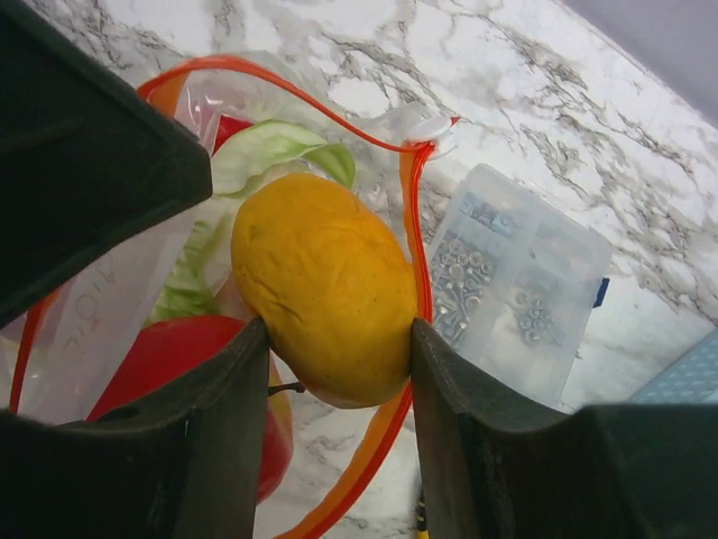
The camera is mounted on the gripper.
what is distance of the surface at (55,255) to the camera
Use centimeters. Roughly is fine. ~8 cm
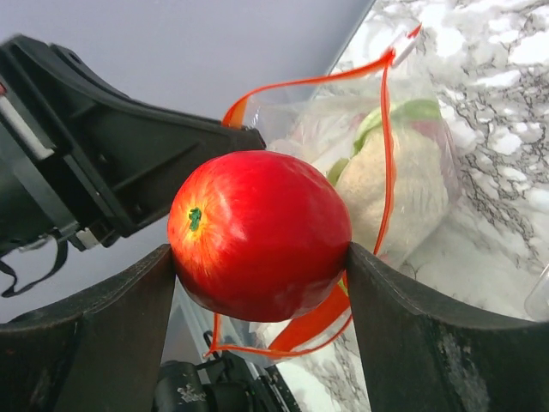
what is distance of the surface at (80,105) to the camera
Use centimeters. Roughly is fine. ~16 cm
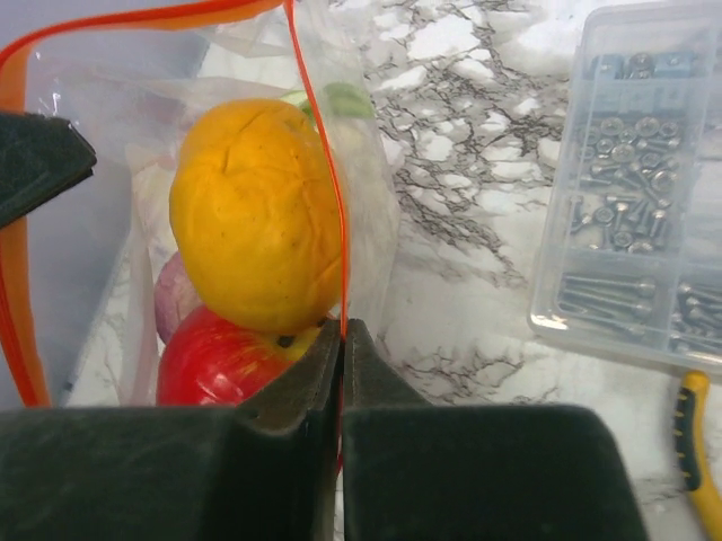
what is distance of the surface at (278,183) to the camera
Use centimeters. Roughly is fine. ~13 cm
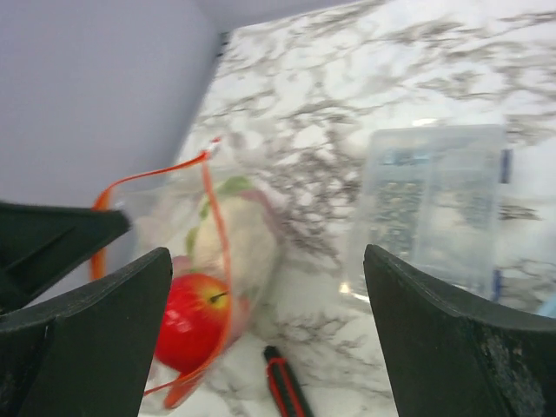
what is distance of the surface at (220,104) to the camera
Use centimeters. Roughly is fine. ~63 cm
